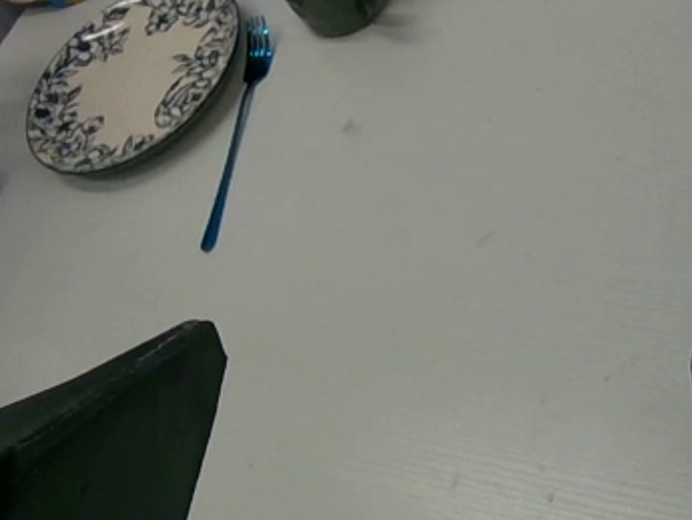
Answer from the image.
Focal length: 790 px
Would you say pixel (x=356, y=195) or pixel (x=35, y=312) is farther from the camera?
pixel (x=35, y=312)
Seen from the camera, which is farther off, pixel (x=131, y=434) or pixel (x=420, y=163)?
pixel (x=420, y=163)
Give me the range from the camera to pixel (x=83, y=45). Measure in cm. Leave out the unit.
76.2
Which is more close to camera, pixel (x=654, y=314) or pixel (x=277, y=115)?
pixel (x=654, y=314)
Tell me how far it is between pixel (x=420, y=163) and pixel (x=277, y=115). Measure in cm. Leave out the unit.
14.4
